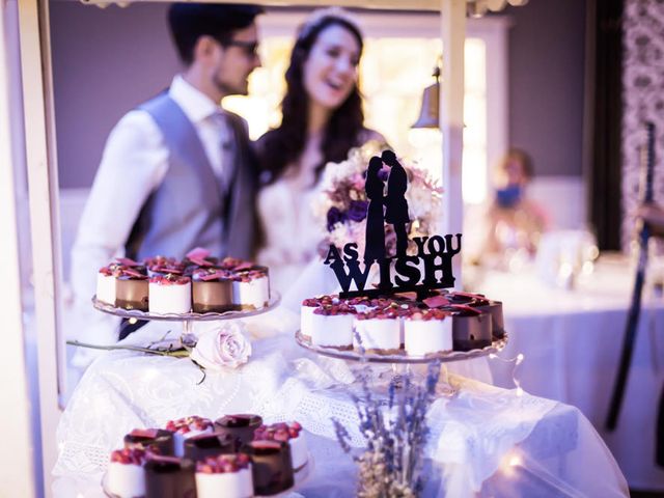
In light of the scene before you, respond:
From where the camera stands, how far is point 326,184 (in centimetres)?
293

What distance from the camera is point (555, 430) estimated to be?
2.19 metres

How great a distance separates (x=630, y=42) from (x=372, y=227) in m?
4.98

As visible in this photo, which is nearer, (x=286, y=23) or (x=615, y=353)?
(x=615, y=353)

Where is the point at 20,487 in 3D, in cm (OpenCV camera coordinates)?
(-82, 62, 217)

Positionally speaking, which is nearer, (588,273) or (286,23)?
(588,273)

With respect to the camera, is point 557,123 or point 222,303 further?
point 557,123

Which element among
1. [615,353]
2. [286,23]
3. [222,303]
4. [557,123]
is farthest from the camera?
[557,123]

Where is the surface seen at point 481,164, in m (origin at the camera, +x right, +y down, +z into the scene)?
(1.23, -0.69, 6.81)

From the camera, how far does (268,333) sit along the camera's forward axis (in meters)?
2.87

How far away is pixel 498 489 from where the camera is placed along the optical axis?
222 centimetres

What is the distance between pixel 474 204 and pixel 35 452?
4124 millimetres

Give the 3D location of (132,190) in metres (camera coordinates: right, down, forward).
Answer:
(-1.00, -0.29, 4.18)

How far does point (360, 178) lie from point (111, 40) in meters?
3.21

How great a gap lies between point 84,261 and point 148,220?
47 cm

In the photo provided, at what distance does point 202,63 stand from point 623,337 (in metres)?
2.70

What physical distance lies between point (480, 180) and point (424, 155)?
20.8 inches

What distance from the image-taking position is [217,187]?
15.3 ft

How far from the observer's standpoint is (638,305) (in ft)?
12.9

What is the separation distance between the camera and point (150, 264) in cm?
284

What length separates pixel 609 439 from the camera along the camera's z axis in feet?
14.1

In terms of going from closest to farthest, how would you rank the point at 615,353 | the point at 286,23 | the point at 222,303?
the point at 222,303, the point at 615,353, the point at 286,23

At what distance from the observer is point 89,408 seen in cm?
240
